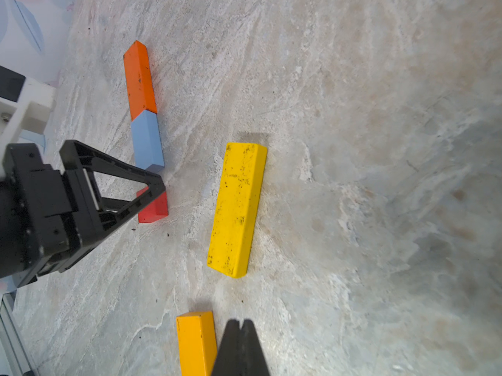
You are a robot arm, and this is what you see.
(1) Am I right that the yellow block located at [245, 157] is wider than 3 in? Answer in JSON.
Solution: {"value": false}
